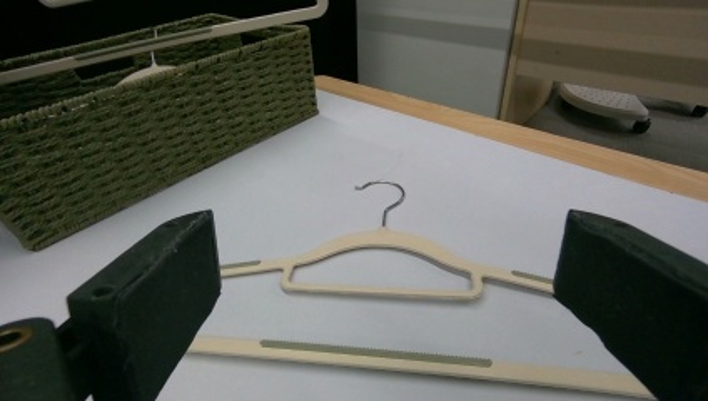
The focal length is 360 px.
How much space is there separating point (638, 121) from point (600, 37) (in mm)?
624

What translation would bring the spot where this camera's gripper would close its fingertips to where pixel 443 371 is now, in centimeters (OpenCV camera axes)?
(4.5, 9.6, 10.3)

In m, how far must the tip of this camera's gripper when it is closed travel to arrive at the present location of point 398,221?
0.23

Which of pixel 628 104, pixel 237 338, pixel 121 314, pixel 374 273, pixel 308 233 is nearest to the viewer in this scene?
pixel 121 314

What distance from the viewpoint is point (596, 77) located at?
3.988ft

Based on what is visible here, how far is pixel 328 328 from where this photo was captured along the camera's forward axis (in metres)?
0.25

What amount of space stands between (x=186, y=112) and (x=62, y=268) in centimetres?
19.0

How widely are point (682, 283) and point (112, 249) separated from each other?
1.289ft

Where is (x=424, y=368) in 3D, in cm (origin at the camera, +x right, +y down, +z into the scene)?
(4.3, 10.1, 21.8)

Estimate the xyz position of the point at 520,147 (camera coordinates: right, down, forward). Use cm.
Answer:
(21.1, -6.6, 45.8)

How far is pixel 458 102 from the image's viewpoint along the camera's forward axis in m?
1.57

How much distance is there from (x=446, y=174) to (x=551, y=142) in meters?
0.18

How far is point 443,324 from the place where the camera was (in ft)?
0.81

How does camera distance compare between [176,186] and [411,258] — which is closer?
[411,258]

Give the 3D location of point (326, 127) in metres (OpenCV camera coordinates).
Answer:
(-0.037, -0.100, 0.502)

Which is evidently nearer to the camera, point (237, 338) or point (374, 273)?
point (237, 338)

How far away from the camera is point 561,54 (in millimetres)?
1252

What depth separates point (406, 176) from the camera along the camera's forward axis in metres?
0.39

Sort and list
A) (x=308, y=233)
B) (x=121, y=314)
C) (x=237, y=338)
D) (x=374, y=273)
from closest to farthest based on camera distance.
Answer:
(x=121, y=314), (x=237, y=338), (x=374, y=273), (x=308, y=233)

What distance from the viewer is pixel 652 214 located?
31.6cm

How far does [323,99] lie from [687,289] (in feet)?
1.86

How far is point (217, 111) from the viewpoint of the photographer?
423mm

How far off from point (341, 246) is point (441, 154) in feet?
0.60

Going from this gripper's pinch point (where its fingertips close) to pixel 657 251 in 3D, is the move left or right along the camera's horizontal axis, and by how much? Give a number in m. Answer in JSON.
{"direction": "right", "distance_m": 0.049}

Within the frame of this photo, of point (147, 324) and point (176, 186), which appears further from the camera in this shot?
point (176, 186)

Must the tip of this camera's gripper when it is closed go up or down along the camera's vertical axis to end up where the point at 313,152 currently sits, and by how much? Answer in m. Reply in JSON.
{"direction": "up", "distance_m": 0.065}

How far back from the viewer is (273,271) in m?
0.30
